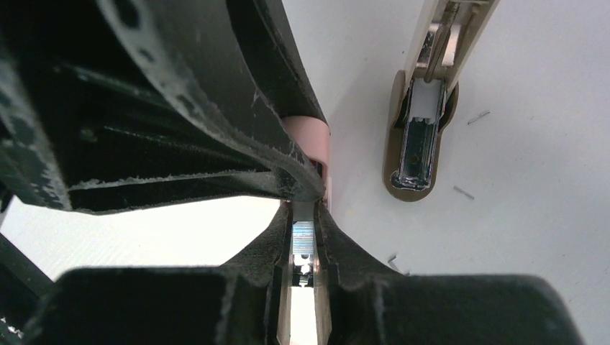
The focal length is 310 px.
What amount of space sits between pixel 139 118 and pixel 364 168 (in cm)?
12.7

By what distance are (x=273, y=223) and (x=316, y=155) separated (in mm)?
31

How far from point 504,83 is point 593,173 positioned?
67 millimetres

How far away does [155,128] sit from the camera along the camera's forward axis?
0.226 feet

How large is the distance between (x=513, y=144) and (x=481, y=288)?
0.162 metres

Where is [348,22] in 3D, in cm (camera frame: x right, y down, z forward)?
(2.2, -8.2, 16.7)

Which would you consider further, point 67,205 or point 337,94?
point 337,94

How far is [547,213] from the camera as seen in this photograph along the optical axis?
164 mm

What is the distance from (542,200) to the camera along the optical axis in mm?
164

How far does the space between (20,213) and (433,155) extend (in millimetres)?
251

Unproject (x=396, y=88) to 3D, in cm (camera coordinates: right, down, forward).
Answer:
(4.5, -4.2, 15.6)

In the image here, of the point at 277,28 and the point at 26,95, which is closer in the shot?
the point at 26,95

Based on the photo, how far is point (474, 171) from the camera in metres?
0.167

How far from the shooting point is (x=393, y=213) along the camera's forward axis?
17.2 cm

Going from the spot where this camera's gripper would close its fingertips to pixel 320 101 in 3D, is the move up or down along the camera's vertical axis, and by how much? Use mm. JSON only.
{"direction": "up", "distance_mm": 57}

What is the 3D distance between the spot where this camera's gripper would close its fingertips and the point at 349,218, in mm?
37

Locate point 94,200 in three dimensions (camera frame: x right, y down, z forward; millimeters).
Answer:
(-57, 7, 82)

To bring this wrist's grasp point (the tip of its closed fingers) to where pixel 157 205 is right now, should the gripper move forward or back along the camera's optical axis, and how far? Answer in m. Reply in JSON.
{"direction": "back", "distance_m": 0.057}

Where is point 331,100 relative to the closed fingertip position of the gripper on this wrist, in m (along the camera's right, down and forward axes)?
(0.015, -0.057, 0.022)

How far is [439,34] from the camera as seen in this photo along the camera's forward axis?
4.81 inches

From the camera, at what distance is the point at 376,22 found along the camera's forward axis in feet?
0.545

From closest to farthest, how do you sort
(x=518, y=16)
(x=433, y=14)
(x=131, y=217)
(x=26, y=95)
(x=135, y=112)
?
(x=26, y=95)
(x=135, y=112)
(x=433, y=14)
(x=518, y=16)
(x=131, y=217)

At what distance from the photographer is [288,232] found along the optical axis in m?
0.104

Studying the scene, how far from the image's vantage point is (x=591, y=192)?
16.2cm

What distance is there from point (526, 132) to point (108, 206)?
0.191 meters

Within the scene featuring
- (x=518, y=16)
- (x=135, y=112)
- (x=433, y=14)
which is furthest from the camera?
(x=518, y=16)
